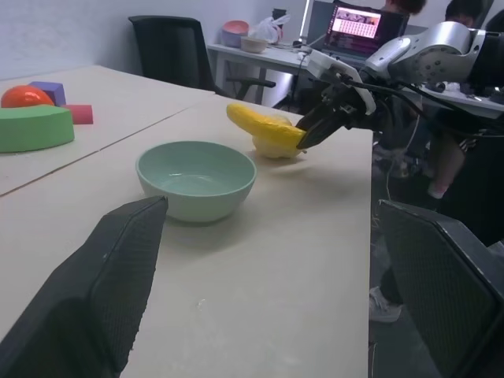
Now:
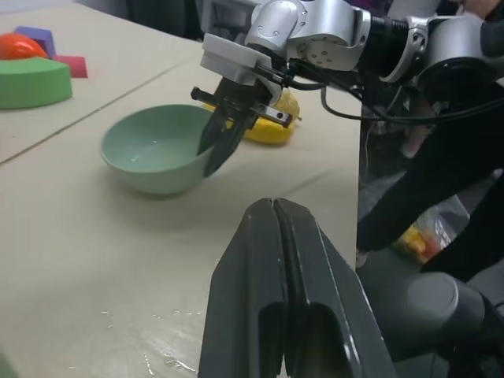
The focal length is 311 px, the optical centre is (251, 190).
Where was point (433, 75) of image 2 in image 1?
moved
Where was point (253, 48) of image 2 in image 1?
moved
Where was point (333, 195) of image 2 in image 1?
[338, 229]
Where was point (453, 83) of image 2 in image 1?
moved
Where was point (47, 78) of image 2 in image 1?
[48, 121]
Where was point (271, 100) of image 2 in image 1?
moved
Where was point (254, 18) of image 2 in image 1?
moved
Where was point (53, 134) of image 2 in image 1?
[49, 174]
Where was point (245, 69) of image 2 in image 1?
moved
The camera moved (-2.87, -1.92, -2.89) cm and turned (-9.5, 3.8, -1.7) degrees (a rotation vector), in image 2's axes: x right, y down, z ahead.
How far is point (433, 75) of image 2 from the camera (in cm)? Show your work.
In image 1: it moved, so can't triangulate
Depth ≈ 29.1 cm
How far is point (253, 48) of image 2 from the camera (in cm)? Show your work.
In image 1: it moved, so can't triangulate
Depth ≈ 27.5 cm
